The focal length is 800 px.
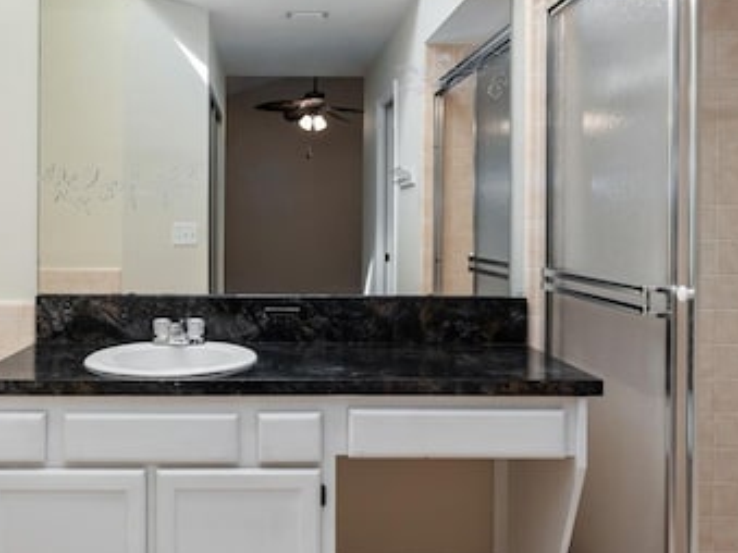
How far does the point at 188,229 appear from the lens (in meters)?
2.43

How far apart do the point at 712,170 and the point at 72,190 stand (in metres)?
2.00

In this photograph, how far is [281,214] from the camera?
250 centimetres

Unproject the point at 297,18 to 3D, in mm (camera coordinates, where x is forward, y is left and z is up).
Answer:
(2435, 224, 804)

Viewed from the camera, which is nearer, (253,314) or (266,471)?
(266,471)

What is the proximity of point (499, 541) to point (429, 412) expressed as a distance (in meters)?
0.88

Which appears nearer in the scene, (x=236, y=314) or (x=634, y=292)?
(x=634, y=292)

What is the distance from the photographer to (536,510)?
2350 mm

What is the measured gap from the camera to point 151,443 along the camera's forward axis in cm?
189

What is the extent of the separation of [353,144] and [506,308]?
27.3 inches

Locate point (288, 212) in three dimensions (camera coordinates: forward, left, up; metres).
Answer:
(2.51, 0.26, 0.20)

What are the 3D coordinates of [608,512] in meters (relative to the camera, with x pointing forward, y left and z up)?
(2.23, -0.62, -0.61)

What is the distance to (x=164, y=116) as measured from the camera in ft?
7.86

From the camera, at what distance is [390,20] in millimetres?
2482

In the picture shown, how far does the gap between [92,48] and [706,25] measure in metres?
1.93

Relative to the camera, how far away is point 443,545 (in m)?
2.64

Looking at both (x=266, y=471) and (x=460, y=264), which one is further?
(x=460, y=264)

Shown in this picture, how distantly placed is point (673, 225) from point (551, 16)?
3.22 ft

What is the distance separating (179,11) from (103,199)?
630 mm

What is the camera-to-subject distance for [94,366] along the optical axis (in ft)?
6.54

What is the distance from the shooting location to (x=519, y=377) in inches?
78.5
